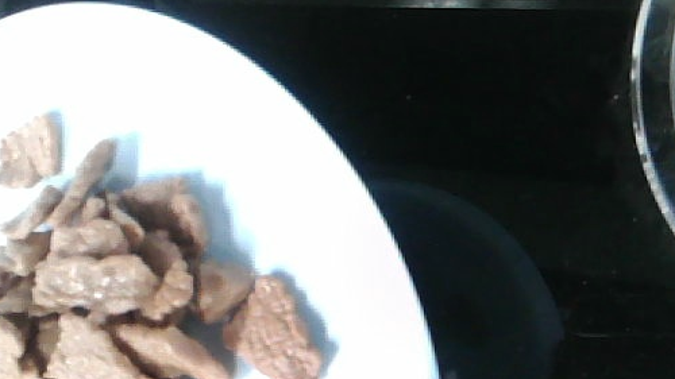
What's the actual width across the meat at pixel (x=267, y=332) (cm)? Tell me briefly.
About 1.5 cm across.
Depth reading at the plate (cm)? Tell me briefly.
That's 13.9 cm.
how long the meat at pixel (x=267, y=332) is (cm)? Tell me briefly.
Around 2.1 cm long.
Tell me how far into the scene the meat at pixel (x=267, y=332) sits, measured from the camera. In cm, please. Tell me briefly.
About 13.8 cm from the camera.
